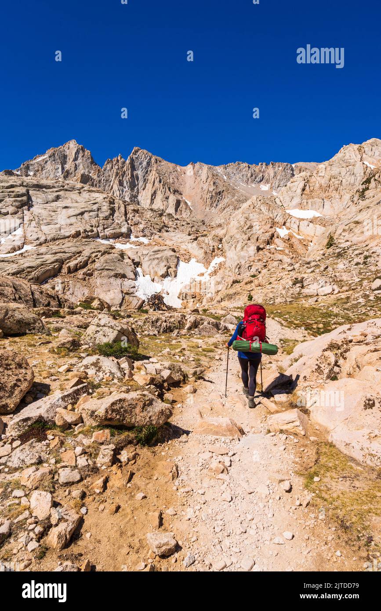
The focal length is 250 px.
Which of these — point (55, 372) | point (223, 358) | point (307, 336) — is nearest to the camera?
point (55, 372)

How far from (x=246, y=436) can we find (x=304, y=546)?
3079mm

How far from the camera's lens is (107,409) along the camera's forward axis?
5910 mm

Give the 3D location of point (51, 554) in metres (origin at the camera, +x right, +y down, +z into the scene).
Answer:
(-1.96, 3.52, 3.52)

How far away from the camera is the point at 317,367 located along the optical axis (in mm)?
8766

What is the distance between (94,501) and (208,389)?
607cm

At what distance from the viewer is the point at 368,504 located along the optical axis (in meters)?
4.21

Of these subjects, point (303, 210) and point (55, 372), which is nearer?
point (55, 372)

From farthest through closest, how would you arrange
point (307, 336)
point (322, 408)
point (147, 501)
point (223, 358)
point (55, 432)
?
point (307, 336) → point (223, 358) → point (322, 408) → point (55, 432) → point (147, 501)

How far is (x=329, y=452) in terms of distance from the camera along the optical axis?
5.72 m

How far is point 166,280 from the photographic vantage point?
64.8 meters

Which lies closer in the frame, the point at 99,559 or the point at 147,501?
the point at 99,559

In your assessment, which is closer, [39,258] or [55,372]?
[55,372]

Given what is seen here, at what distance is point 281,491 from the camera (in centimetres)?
492

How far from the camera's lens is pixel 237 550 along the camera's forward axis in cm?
386

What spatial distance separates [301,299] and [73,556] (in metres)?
36.3

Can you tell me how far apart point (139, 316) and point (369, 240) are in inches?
1556

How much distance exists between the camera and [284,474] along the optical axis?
17.5 ft

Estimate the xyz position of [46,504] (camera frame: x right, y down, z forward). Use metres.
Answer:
(-2.37, 3.28, 4.11)

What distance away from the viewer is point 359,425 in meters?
5.88

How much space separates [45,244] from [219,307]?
57.4 m

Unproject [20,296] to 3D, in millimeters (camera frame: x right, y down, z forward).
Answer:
(-14260, -755, 20891)

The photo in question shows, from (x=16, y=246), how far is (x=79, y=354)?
7453 centimetres
